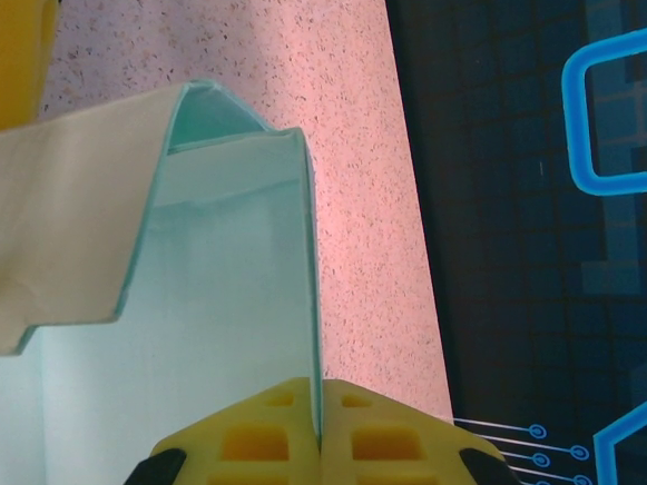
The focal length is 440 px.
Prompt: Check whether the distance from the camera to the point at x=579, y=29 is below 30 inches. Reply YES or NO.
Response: YES.

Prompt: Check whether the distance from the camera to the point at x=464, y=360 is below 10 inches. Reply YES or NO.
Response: NO.

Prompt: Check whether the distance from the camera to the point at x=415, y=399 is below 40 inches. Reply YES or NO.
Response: YES.

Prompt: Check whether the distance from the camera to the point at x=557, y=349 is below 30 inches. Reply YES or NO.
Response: YES.

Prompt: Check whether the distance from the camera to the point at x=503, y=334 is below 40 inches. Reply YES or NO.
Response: YES.

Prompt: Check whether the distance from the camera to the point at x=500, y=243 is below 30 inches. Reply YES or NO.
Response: YES.

